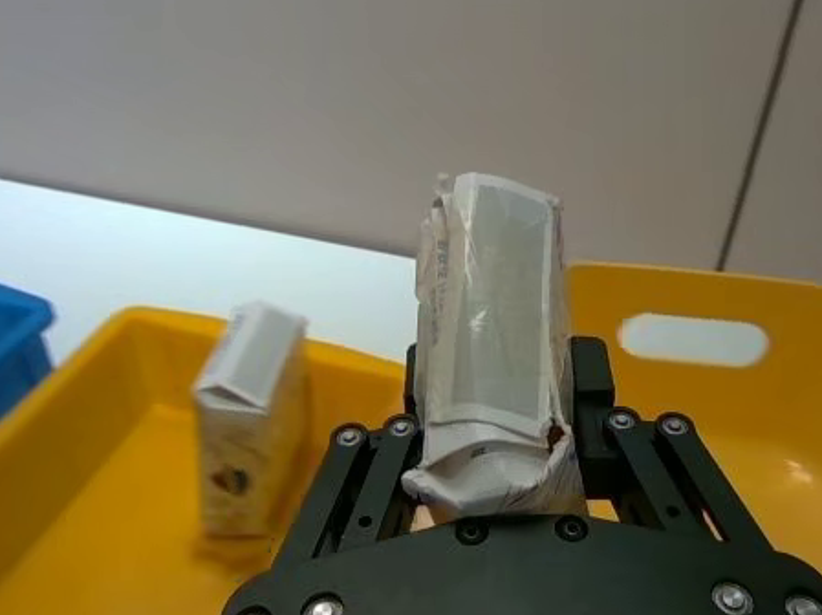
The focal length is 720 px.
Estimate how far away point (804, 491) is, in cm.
41.0
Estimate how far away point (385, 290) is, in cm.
53.8
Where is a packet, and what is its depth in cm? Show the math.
Position in the image: (491, 317)
Edge pixels: (478, 174), (494, 510)
Size in pixels = sqrt((494 - 478)^2 + (510 - 174)^2) = 336 px
True size: about 6.2 cm
Depth = focal length * true size / size in pixels = 720 * 6.2 / 336 = 13.3 cm
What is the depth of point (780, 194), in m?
0.469
